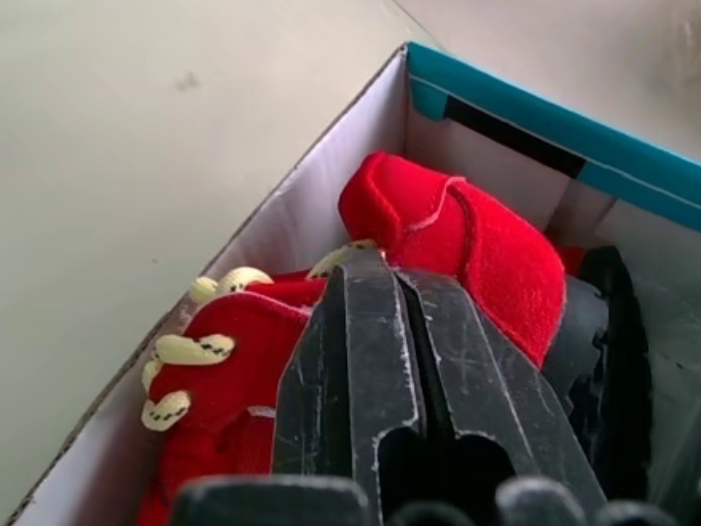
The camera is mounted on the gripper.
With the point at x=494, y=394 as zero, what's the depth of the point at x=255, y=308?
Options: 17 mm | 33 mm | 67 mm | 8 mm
67 mm
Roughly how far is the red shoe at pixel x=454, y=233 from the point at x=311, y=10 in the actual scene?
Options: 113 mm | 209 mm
209 mm
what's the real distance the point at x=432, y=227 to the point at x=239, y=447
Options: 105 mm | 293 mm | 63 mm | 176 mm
63 mm
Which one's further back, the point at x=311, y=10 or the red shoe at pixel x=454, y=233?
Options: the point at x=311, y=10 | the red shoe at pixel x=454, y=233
the point at x=311, y=10
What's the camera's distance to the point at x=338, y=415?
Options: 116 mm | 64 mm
64 mm
